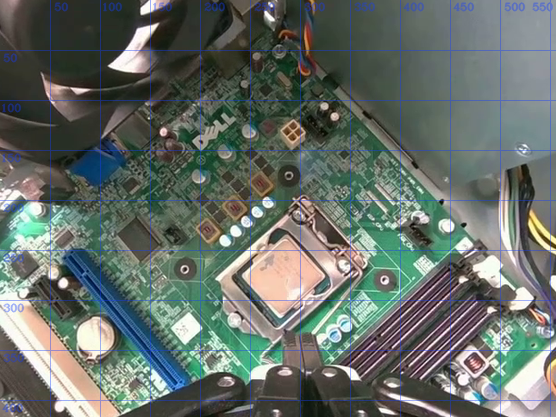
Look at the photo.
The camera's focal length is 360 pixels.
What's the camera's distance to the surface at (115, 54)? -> 0.11 m
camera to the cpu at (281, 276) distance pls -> 0.18 m
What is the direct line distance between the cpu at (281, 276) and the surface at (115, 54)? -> 0.12 m
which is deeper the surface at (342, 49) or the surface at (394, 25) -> the surface at (342, 49)
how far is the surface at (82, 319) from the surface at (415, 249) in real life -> 0.18 m
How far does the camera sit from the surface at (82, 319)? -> 0.18 m
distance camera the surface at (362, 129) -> 0.19 m
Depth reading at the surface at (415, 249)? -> 0.19 m
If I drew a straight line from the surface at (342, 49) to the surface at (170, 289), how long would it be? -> 0.15 m
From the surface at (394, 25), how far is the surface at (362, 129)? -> 0.07 m
